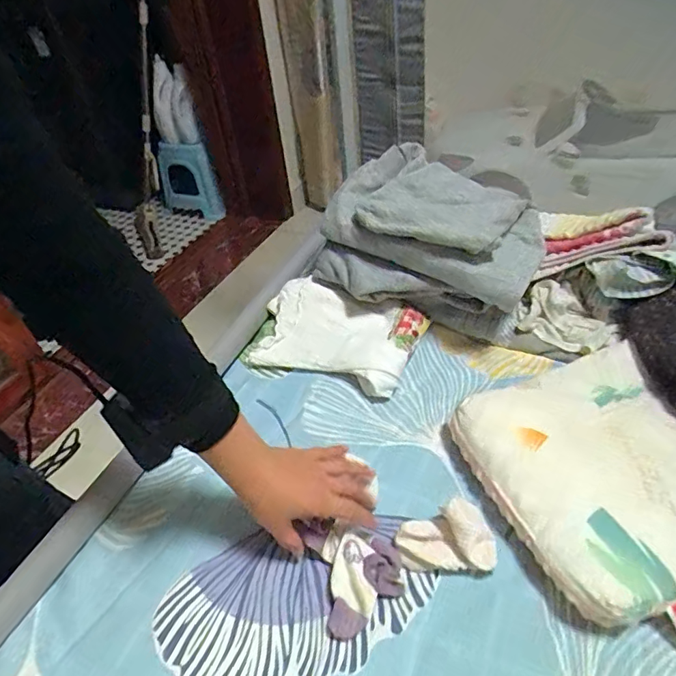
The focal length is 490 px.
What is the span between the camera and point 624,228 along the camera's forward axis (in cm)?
68.4

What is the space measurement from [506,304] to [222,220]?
1.632 m

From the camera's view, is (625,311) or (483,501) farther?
(625,311)

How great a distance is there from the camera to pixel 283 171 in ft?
6.441

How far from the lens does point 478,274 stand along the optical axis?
0.609 m

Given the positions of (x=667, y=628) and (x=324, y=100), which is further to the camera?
(x=324, y=100)

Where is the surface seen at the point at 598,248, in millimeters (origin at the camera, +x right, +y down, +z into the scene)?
(359, -123, 681)

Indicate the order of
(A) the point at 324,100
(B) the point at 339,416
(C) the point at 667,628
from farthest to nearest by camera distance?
(A) the point at 324,100, (B) the point at 339,416, (C) the point at 667,628

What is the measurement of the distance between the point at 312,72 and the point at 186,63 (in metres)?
0.462

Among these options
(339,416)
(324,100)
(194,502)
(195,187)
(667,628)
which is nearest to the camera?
(667,628)

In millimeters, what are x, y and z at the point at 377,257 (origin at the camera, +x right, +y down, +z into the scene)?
(52, -107, 658)

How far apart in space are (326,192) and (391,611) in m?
1.730

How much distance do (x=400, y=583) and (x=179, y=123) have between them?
194.5 centimetres

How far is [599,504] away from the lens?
472 millimetres

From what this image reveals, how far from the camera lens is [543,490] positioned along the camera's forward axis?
49.1cm

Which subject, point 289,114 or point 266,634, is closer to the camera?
point 266,634

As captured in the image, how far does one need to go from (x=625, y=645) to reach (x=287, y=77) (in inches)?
75.07

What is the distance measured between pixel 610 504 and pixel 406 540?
0.198 metres

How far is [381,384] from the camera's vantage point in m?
0.612

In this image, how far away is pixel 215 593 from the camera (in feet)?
1.556

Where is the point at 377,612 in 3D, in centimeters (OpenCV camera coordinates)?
(3.8, 25.9, 46.7)

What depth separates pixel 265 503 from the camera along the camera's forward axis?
1.454ft

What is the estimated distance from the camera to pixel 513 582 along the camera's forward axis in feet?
1.533
